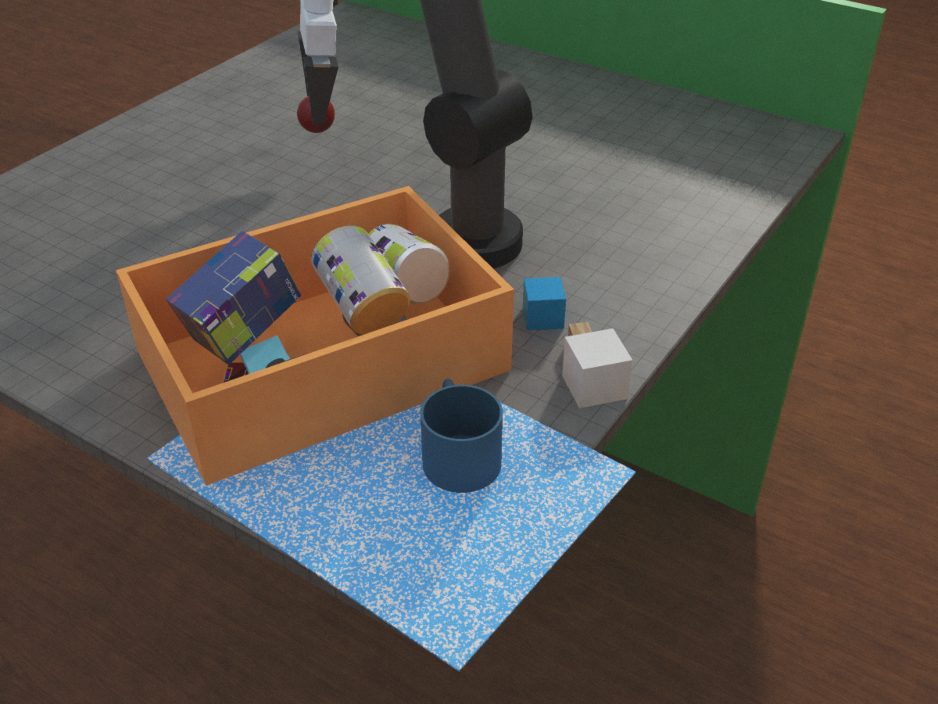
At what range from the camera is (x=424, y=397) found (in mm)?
1195

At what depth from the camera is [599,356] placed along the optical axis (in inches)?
46.30

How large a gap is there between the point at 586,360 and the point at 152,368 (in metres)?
0.496

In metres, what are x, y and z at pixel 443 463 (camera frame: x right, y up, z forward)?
(-0.026, -0.115, 1.071)

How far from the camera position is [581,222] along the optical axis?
4.923 ft

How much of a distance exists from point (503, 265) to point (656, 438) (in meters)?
1.048

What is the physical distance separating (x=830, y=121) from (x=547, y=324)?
28.83 inches

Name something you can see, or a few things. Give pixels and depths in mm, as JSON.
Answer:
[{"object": "can", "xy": [359, 279], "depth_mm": 1132}, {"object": "cube", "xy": [596, 368], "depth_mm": 1164}]

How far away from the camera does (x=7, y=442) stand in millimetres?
2490

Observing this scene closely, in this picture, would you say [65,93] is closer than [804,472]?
No

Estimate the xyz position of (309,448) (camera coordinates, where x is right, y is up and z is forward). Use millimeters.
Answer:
(-176, -107, 1144)

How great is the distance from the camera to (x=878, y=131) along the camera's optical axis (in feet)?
12.093

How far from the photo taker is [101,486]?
7.807 ft

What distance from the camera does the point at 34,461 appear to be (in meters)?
2.441

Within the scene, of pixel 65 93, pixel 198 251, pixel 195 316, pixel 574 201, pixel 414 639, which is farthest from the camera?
pixel 65 93

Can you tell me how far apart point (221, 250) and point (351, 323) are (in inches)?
6.96

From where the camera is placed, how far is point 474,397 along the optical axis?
3.659 ft

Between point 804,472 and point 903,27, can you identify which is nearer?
point 804,472
